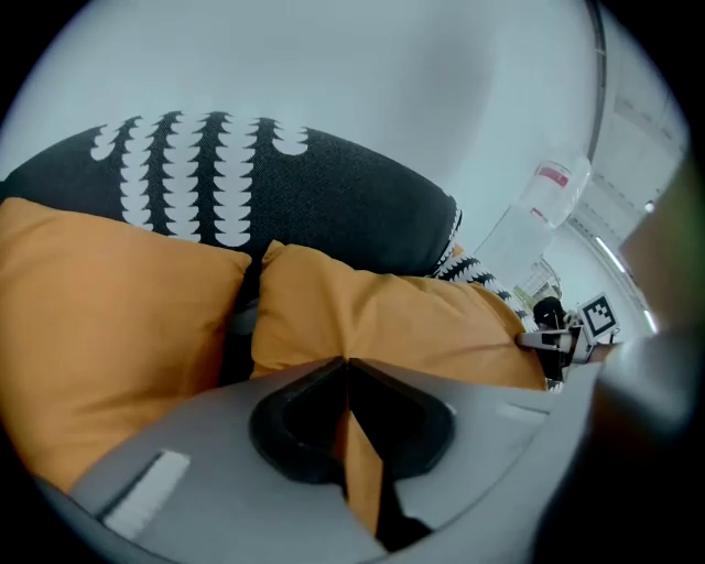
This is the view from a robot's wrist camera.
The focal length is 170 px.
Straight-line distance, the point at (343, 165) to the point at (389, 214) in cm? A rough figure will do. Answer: 13 cm
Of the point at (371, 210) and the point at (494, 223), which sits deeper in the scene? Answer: the point at (494, 223)
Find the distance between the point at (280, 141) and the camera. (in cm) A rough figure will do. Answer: 18 cm
